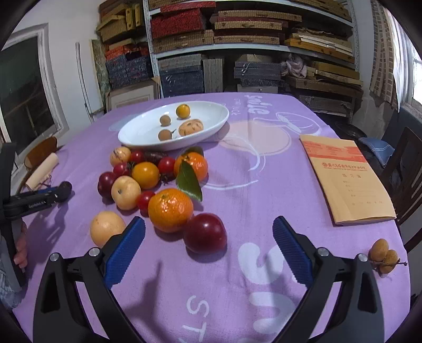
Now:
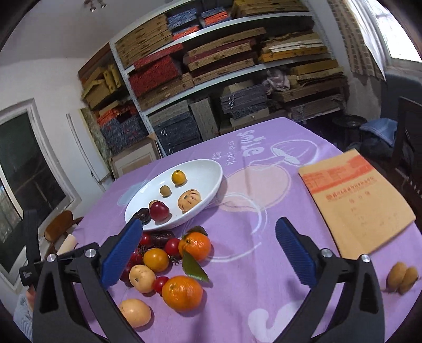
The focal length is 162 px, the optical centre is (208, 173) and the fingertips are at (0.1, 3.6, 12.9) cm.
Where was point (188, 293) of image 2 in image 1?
[179, 209]
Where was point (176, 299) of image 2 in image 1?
[165, 211]
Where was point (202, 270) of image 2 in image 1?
[199, 187]
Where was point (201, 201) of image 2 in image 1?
[203, 130]
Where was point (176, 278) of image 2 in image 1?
[169, 190]
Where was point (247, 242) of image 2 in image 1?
[244, 176]
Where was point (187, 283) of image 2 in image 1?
[181, 197]
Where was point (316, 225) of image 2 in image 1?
[310, 181]
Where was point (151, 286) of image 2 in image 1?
[135, 200]
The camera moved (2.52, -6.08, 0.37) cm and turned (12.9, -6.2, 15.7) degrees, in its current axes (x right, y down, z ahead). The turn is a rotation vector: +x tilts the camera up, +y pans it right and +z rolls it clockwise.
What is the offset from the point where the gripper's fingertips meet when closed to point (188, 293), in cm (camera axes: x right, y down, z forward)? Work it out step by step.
In image 1: (179, 209)
Lens distortion: too large to triangulate
Depth ~ 13.9 cm
Right of the camera ~ -2.1 cm
Down from the camera ~ 12.9 cm
From the fingertips = (right, down, depth) - fingertips = (-2.1, 12.9, 13.9) - (0.1, 3.6, 12.9) = (-2.2, 9.3, 1.0) cm
Between the fingers? no
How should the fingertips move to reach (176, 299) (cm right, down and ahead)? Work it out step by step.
In image 1: (165, 211)
Lens distortion: too large to triangulate
Depth ~ 13.5 cm
Right of the camera ~ -3.5 cm
Down from the camera ~ 13.6 cm
From the fingertips = (right, down, depth) - fingertips = (-3.5, 13.6, 13.5) - (0.1, 3.6, 12.9) = (-3.6, 10.0, 0.6) cm
Between the fingers? no
